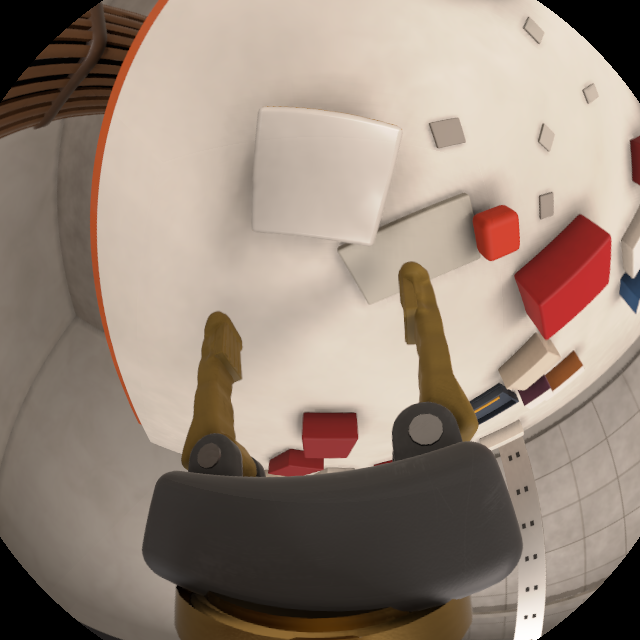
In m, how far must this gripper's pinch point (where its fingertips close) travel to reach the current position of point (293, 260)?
0.06

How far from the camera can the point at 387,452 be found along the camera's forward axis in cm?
58.1

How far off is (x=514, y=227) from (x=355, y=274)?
129 mm

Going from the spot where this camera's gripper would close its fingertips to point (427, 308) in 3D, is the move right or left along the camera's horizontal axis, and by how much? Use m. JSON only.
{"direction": "right", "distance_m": 0.049}

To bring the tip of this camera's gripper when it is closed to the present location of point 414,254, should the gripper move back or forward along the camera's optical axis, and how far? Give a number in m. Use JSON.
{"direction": "forward", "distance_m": 0.028}

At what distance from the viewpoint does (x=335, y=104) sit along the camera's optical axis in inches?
3.88

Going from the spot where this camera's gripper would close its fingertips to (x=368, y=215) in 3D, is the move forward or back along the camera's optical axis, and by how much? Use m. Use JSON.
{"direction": "back", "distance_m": 0.040}

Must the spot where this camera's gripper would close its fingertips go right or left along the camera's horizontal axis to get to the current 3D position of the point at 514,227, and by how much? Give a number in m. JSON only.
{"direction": "right", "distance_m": 0.139}

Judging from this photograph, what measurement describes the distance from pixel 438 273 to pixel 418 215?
0.181ft

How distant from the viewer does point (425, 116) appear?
0.10 meters

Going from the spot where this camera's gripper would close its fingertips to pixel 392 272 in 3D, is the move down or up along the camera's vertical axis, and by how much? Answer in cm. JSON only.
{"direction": "up", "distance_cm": 2.9}

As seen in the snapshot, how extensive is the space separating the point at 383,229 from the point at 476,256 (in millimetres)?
87

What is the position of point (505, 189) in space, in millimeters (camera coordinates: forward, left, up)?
(123, -147, 104)

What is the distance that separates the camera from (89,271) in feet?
3.55

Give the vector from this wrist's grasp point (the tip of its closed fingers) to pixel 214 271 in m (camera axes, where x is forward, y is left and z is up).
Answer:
(0.049, 0.087, 0.034)

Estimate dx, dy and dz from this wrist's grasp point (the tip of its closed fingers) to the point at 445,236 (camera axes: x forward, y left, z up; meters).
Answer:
(0.015, -0.099, 0.055)

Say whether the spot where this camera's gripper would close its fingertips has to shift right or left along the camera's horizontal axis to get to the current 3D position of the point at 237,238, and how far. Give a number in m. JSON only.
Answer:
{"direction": "left", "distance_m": 0.060}

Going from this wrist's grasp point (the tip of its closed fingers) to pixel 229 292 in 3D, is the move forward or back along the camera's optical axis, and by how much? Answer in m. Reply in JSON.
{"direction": "forward", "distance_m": 0.065}

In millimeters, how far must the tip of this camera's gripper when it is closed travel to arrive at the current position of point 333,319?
88

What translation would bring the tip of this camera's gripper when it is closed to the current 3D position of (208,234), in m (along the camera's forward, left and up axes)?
(0.025, 0.084, 0.059)
